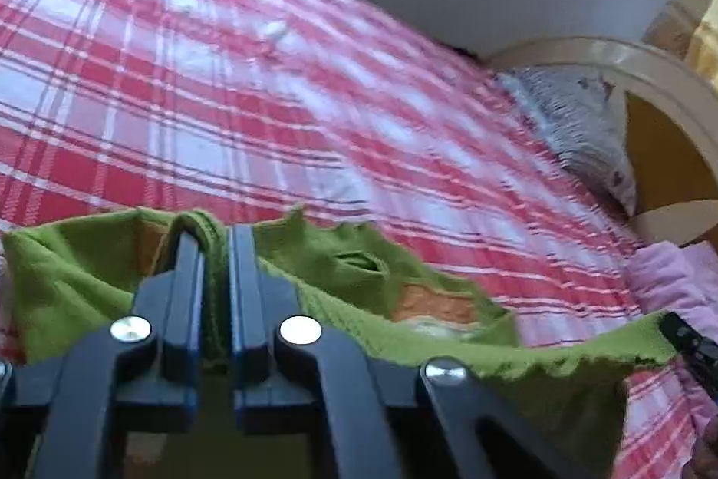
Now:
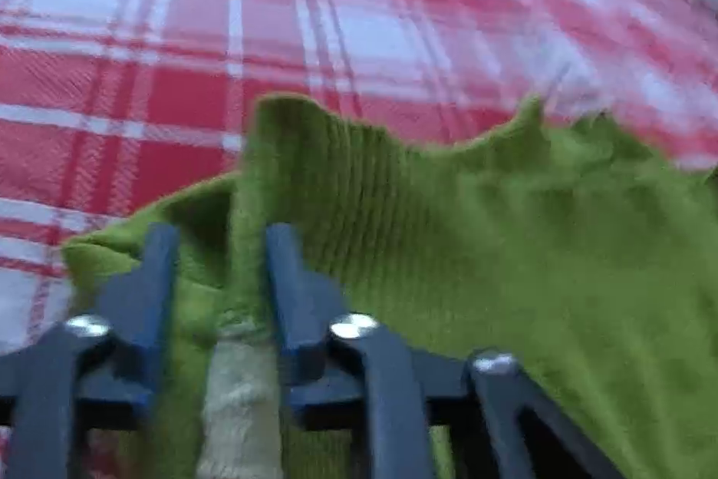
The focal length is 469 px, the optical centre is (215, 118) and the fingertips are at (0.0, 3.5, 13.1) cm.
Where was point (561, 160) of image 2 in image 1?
[317, 250]
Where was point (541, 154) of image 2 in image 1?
[296, 242]
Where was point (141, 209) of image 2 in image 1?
[44, 225]
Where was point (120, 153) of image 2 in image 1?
[31, 194]
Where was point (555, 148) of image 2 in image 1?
[312, 241]
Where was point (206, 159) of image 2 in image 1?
[79, 206]
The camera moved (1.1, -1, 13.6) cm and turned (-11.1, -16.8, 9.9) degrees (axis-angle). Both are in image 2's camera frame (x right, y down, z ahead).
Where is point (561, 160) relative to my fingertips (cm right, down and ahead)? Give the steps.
Match in image 1: (317, 250)
Lens distortion: too large to triangulate
Estimated depth ≈ 19.0 cm
Right of the camera ≈ 17.5 cm
Down from the camera ≈ 2.2 cm
Offset = (right, down, depth) - fingertips = (17.5, 2.2, 19.0) - (0.0, 3.5, 13.1) = (17.5, -1.3, 5.9) cm
Between the fingers? no
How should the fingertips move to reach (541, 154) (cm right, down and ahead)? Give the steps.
Match in image 1: (296, 242)
Lens distortion: too large to triangulate
Estimated depth ≈ 19.0 cm
Right of the camera ≈ 16.1 cm
Down from the camera ≈ 1.8 cm
Offset = (right, down, depth) - fingertips = (16.1, 1.8, 19.0) - (0.0, 3.5, 13.1) = (16.1, -1.7, 5.9) cm
Between the fingers? no
